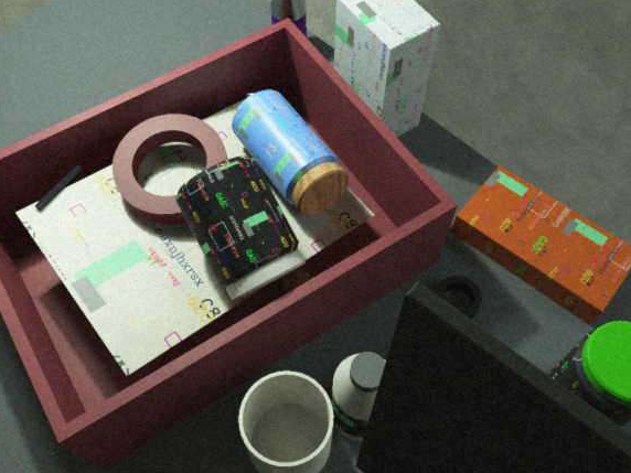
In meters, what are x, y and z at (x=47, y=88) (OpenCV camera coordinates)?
(-0.348, -0.192, 0.851)

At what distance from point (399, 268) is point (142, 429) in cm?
28.9

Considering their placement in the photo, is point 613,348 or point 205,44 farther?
point 205,44

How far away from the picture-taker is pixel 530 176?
1314 mm

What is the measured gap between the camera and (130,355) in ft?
1.931

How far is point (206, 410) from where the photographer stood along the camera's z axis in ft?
2.125

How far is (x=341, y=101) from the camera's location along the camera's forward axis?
709 mm

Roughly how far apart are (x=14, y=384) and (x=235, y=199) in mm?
307

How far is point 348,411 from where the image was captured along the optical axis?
561 millimetres

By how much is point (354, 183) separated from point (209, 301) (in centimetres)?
24.4

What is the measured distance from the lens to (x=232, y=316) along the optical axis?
2.274 ft

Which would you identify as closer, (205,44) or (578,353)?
(578,353)

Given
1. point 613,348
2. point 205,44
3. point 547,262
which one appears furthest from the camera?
point 205,44

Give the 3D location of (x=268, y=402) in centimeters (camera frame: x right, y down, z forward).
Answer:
(-4.4, 15.8, 62.8)

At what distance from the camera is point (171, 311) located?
61.6 cm

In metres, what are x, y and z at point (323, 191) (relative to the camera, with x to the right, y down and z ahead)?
(0.008, -0.044, 0.650)

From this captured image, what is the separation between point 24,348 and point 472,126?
3.353 ft

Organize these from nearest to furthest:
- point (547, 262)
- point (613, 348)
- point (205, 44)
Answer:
point (613, 348) < point (547, 262) < point (205, 44)

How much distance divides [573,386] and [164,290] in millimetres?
373

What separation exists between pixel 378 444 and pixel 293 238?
0.217m

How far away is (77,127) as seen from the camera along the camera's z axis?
2.215ft

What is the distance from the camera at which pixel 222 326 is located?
0.688 metres
